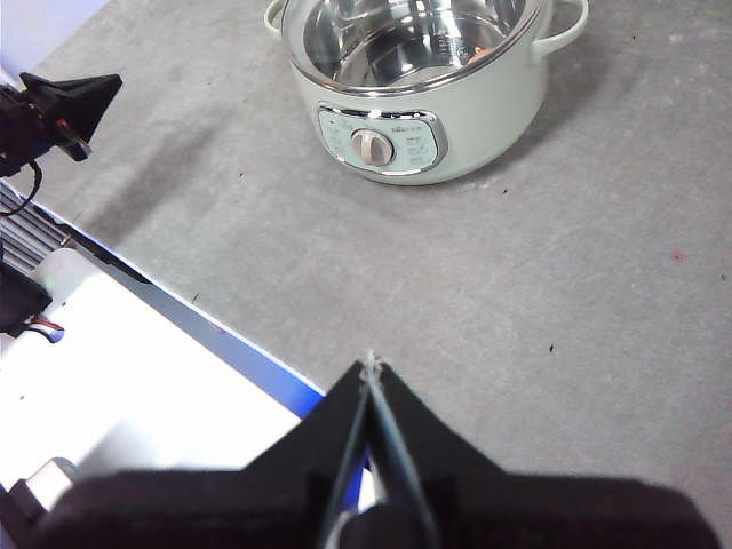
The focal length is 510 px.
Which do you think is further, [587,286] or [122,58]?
[122,58]

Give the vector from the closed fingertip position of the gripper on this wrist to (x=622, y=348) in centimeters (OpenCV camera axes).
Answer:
(19.3, 3.3, 26.9)

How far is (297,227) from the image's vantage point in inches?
21.06

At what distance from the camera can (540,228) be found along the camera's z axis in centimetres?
46.9

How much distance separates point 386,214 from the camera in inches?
20.38

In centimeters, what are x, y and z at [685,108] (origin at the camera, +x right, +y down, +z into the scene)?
(29.5, -15.7, 49.2)

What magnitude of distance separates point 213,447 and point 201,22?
1.999ft

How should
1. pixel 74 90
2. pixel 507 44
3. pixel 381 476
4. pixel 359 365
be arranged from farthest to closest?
pixel 74 90, pixel 507 44, pixel 359 365, pixel 381 476

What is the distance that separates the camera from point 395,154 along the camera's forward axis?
1.489 ft

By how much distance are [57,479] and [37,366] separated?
23.9cm

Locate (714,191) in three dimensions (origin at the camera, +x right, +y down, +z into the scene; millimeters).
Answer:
(292, -70, 445)

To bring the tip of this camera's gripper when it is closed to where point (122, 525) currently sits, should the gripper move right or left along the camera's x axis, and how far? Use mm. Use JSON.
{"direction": "left", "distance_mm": 25}

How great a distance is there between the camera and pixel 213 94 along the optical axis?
2.190ft

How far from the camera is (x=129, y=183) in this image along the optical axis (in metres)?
0.62

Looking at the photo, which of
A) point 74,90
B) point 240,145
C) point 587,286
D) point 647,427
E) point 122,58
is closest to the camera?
point 647,427

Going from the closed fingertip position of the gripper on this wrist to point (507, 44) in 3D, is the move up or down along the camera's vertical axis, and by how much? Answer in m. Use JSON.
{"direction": "up", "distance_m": 0.204}

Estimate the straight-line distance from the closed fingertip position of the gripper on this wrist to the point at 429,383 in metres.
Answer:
0.30

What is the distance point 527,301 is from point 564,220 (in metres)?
0.09

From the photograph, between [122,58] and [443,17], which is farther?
[122,58]

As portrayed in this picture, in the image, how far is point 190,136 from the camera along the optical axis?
2.094ft

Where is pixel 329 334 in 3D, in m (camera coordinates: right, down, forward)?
(-0.041, 0.056, 0.468)

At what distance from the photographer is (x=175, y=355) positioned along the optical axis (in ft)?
1.63

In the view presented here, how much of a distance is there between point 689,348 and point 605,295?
70 millimetres

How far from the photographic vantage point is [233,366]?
1.563 feet

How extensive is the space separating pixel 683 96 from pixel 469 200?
0.746ft

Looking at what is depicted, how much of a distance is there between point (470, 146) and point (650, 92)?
0.20 metres

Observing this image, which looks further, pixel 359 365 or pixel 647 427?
pixel 647 427
